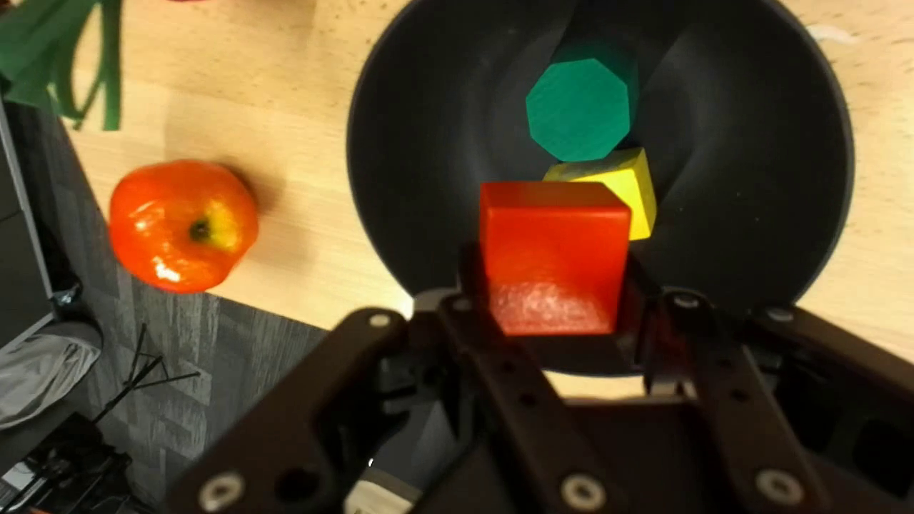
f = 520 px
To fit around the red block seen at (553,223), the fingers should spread 4.0 centimetres.
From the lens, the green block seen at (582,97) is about 18.7 centimetres away.
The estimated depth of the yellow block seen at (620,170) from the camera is 20.2 centimetres.
